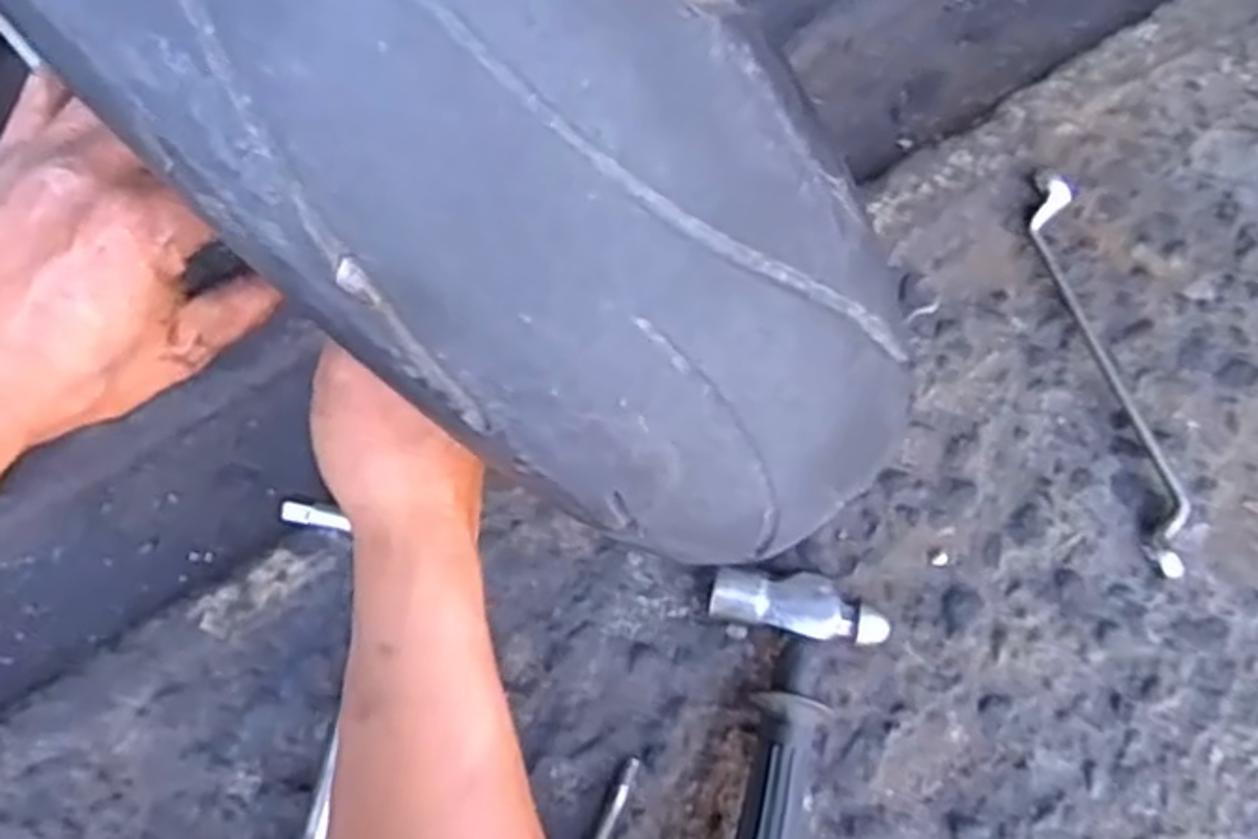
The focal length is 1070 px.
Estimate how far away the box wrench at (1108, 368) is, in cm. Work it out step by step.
Edges: (1035, 179), (1183, 576)
Actual size across the view ≈ 28.0 cm
Size in the image = sqrt((1183 - 1035)^2 + (576 - 179)^2) = 424 px
Distance from the camera = focal length * actual size / size in the image = 1070 * 28.0 / 424 = 70.7 cm
